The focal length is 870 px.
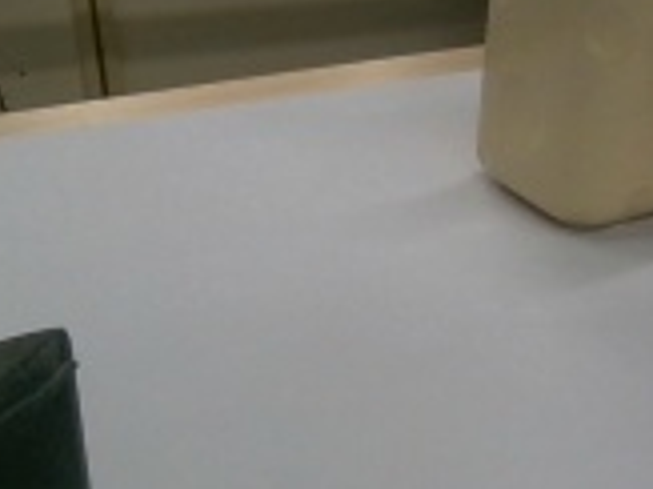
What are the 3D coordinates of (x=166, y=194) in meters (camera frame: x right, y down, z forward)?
(-0.067, -0.021, 0.379)

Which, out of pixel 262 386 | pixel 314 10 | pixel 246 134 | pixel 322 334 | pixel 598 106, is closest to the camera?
pixel 262 386

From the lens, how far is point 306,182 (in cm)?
39.1

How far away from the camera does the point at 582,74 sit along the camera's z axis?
0.320 meters

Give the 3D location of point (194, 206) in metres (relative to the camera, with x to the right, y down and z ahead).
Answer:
(-0.054, -0.015, 0.370)

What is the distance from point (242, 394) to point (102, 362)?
0.048 meters

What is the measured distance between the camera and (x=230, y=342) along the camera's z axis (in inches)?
11.30

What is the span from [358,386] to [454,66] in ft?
1.268

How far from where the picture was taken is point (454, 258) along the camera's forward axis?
0.334 meters

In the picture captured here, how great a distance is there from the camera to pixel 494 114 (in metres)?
0.369

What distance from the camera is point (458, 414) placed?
0.254m

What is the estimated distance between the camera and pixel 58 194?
1.240 ft

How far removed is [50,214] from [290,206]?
0.097 metres

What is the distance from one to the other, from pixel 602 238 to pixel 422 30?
61.63 inches

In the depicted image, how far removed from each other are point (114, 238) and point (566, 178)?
0.587ft

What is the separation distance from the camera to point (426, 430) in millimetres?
249

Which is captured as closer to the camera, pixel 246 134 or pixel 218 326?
pixel 218 326

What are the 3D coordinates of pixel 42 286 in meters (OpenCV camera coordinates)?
(-0.099, 0.015, 0.316)

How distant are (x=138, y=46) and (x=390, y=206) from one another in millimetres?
1300

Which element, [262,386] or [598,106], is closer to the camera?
[262,386]

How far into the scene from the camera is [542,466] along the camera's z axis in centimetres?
23.5

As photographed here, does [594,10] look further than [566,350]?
Yes

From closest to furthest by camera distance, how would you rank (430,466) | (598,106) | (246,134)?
(430,466) < (598,106) < (246,134)
